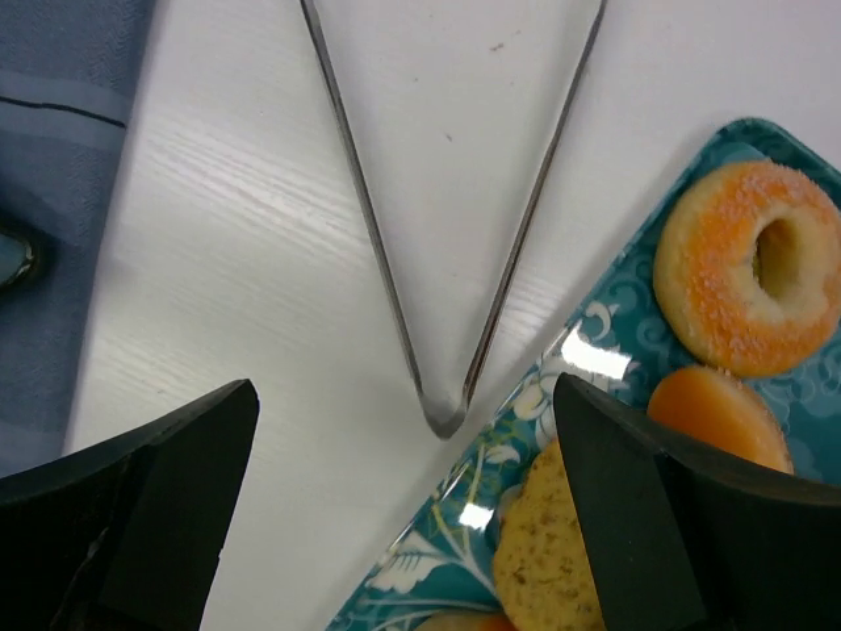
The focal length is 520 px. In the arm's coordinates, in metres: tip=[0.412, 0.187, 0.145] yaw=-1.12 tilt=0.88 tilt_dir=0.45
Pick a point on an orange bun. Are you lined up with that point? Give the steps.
Orange bun: at (716, 414)
Spot straight below the gripper: (411, 358)
Error right in the image ≈ 0.130 m
Error up in the image ≈ -0.022 m
Image right, in the arm's axes = (cos(yaw), sin(yaw)) = (cos(-1.12), sin(-1.12)) = (0.436, -0.900)
Image up, in the arm's axes = (-sin(yaw), cos(yaw)) = (0.900, 0.436)
Move = error right · image right + error up · image up = 0.130 · (0.436, -0.900) + (-0.022) · (0.900, 0.436) = (0.037, -0.127) m
New position = tip + move = (0.412, 0.187) + (0.037, -0.127) = (0.449, 0.060) m
Length of the move = √(0.037² + (-0.127)²) = 0.132 m
Lined up (within 0.02 m)? 0.132 ≥ 0.02, so no
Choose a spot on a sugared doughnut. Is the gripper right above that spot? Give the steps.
Sugared doughnut: at (752, 270)
Spot straight below the gripper: (411, 358)
Error right in the image ≈ 0.153 m
Error up in the image ≈ 0.040 m
Image right, in the arm's axes = (cos(yaw), sin(yaw)) = (cos(-1.12), sin(-1.12)) = (0.436, -0.900)
Image up, in the arm's axes = (-sin(yaw), cos(yaw)) = (0.900, 0.436)
Move = error right · image right + error up · image up = 0.153 · (0.436, -0.900) + 0.040 · (0.900, 0.436) = (0.103, -0.120) m
New position = tip + move = (0.412, 0.187) + (0.103, -0.120) = (0.515, 0.067) m
Length of the move = √(0.103² + (-0.120)²) = 0.158 m
Lined up (within 0.02 m)? 0.158 ≥ 0.02, so no
